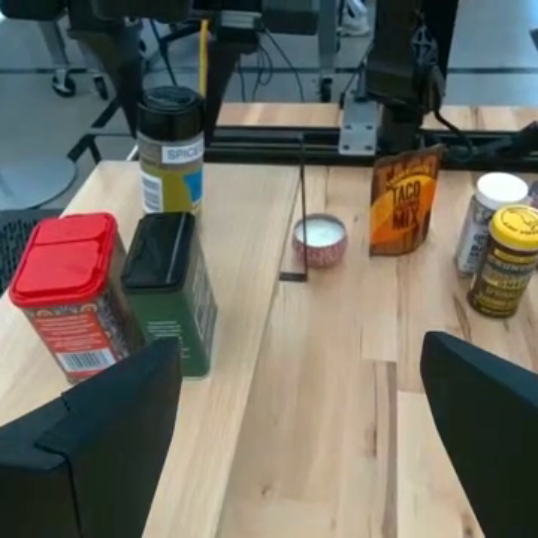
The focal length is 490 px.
The width across the black lid seen at [157, 259] works out to 3.0 centimetres.
